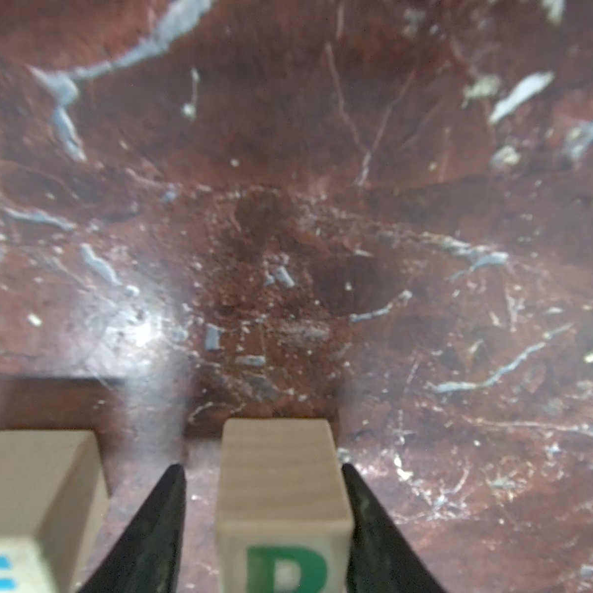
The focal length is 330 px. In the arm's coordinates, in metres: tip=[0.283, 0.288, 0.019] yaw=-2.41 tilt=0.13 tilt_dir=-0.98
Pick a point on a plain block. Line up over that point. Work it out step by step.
Plain block: pixel (284, 515)
Going straight down, the gripper lands at: (261, 481)
Gap right in the picture ≈ 0.005 m
Gap up in the picture ≈ 0.012 m (measured in the arm's xy plane; from this camera angle, the point appears below the landing spot)
Picture right, in the arm's axes = (cos(yaw), sin(yaw)) = (cos(-2.41), sin(-2.41)) = (-0.744, -0.668)
Picture up, in the arm's axes = (-sin(yaw), cos(yaw)) = (0.668, -0.744)
Move = gap right × picture right + gap up × picture up = 0.005 × (-0.744, -0.668) + 0.012 × (0.668, -0.744) = (0.004, -0.012) m
New position = tip + move = (0.283, 0.288) + (0.004, -0.012) = (0.287, 0.276) m
Distance to move = √(0.004² + (-0.012)²) = 0.013 m
Lined up before the move (within 0.02 m)? 0.013 < 0.02, so yes
